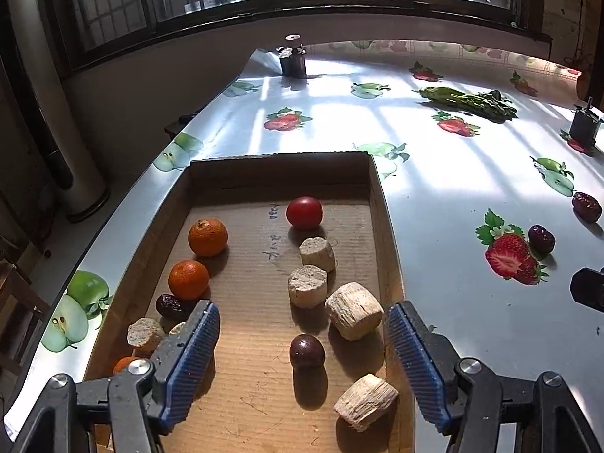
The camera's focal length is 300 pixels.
Prompt: For this image, determine the depth of the cardboard tray at [393, 267]. Tell me briefly.
Response: Close to 20.7 centimeters.

Prompt: Teleop here, how wide is the dark purple fruit at [307, 351] so I can set the jaws? Tell me briefly.
Response: Just about 2.2 centimeters.

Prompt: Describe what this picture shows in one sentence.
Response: A robot gripper is held over an open cardboard box of round fruits and pale chunks on a sunlit table with a fruit-patterned cover.

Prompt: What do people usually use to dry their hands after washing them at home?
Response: A towel

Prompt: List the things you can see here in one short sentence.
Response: There is a cardboard box, orange and red round fruits, dark fruits, pale chunky pieces, a bunch of greens, small dark metallic objects, a patterned tablecloth and gripper fingers.

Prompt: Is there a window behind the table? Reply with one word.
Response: Yes

